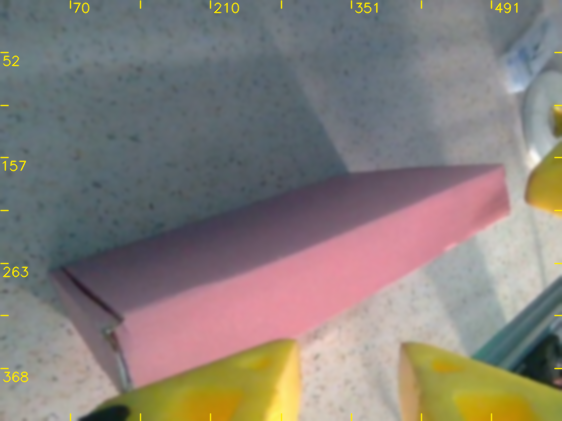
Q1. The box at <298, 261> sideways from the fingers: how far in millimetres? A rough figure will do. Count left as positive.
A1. 17

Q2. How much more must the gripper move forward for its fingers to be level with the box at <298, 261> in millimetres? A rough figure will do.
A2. 56

